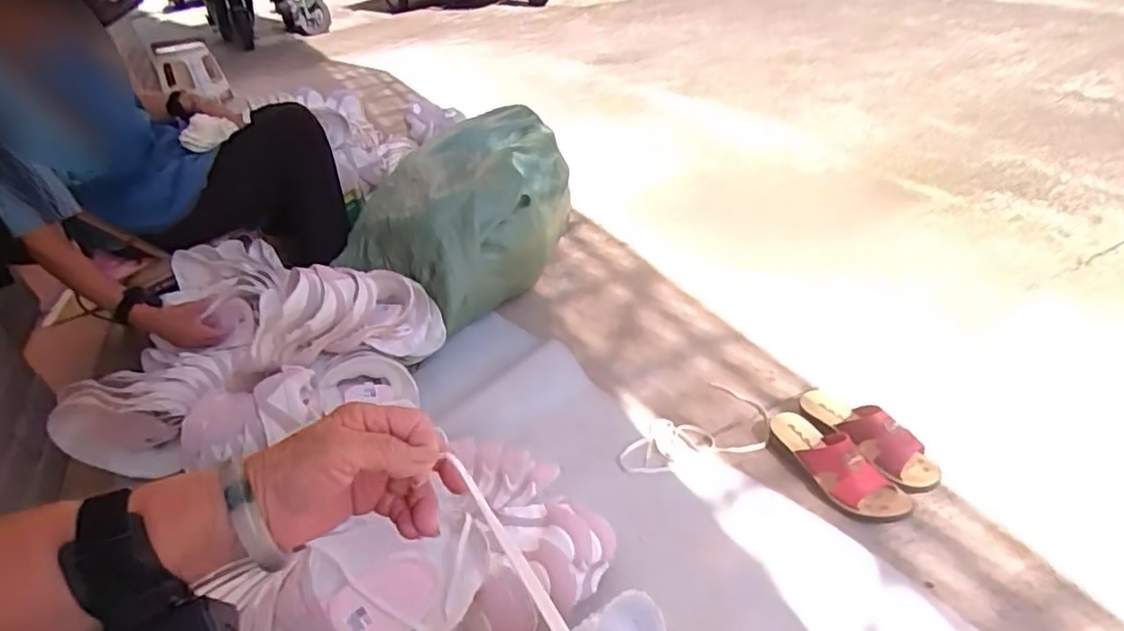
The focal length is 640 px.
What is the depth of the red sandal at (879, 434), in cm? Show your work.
Edges: (807, 390), (939, 484)
Physical size ≈ 25.1 cm
Size in pixels = √((939 - 807)² + (484 - 390)²) = 162 px
Distance = focal length × physical size / size in pixels = 640 × 25.1 / 162 = 99.2 cm
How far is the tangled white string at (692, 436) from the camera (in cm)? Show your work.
Edges: (618, 457), (770, 420)
Physical size ≈ 26.0 cm
Size in pixels = √((770 - 618)² + (457 - 420)²) = 156 px
Distance = focal length × physical size / size in pixels = 640 × 26.0 / 156 = 106.7 cm
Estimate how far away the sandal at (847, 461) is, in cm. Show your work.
Edges: (781, 412), (893, 520)
Physical size ≈ 23.1 cm
Size in pixels = √((893 - 781)² + (520 - 412)²) = 156 px
Distance = focal length × physical size / size in pixels = 640 × 23.1 / 156 = 94.8 cm
